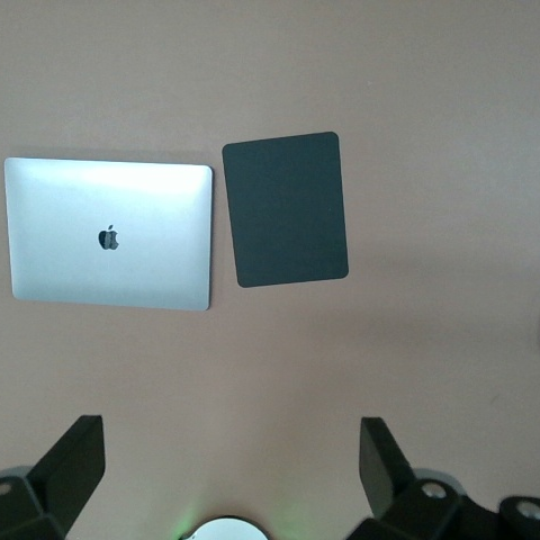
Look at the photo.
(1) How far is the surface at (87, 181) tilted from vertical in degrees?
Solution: Approximately 89 deg.
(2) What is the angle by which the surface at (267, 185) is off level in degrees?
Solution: Approximately 1 deg.
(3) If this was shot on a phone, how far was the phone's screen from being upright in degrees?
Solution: Approximately 80 deg.
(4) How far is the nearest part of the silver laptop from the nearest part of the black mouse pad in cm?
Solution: Approximately 1.8 cm.
